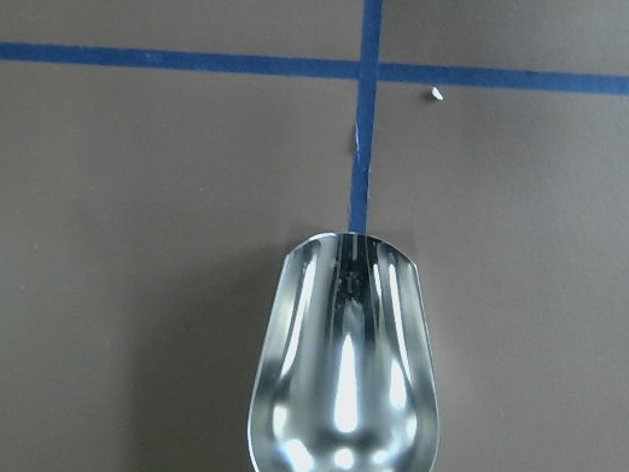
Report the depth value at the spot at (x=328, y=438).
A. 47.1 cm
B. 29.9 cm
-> B.
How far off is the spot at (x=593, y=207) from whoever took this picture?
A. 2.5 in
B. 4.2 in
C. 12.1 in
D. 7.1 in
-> C.
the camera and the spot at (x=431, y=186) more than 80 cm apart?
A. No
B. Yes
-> A.
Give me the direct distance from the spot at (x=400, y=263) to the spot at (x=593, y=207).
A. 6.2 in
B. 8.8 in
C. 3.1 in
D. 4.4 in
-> D.
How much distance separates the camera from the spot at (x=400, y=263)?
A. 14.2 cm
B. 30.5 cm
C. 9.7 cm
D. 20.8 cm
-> B.
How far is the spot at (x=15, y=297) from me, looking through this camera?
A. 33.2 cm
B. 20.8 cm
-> A.
